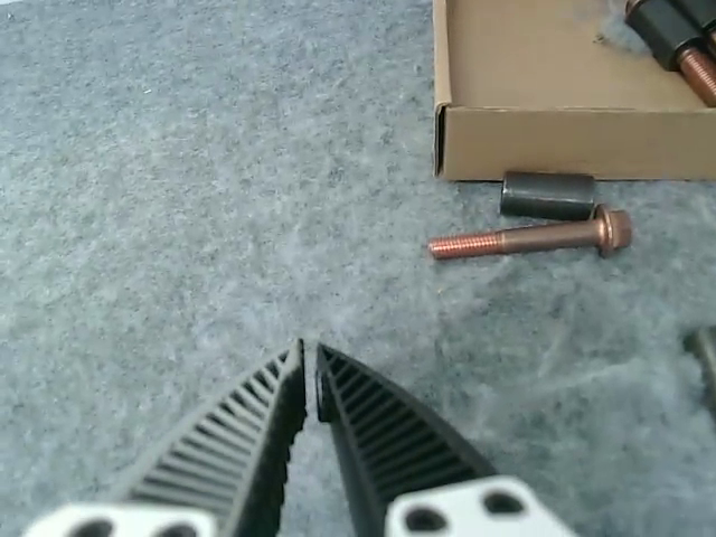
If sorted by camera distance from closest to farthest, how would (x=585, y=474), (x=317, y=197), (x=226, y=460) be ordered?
(x=226, y=460) → (x=585, y=474) → (x=317, y=197)

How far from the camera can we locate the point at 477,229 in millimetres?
206

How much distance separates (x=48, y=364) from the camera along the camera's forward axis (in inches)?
8.04

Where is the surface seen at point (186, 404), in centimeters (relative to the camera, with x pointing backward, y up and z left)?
(-18.8, -4.9, 6.4)

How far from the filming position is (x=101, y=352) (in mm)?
203

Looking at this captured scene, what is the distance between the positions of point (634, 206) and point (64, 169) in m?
0.256

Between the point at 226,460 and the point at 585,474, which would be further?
the point at 585,474

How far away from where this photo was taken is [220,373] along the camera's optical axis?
19.1 cm

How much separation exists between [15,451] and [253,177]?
14.4 cm

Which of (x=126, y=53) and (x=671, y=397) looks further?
(x=126, y=53)

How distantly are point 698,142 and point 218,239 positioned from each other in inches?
7.62

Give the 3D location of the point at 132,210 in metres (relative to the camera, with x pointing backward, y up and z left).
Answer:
(-0.229, 0.028, 0.102)

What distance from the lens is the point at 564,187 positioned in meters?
0.199

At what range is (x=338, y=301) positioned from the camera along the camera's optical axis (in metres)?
0.198

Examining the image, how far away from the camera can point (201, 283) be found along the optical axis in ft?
0.688

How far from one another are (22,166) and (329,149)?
15.3 centimetres

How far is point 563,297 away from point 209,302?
0.451 ft

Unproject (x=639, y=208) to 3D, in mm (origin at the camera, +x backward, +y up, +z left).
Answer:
(-200, 25, -111)

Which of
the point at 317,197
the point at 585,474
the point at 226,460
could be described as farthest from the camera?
the point at 317,197

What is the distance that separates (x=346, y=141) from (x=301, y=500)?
15.2 cm

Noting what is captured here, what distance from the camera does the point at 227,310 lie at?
20.3cm

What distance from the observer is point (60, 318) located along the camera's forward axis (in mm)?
212

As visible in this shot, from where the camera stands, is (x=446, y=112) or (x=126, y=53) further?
(x=126, y=53)
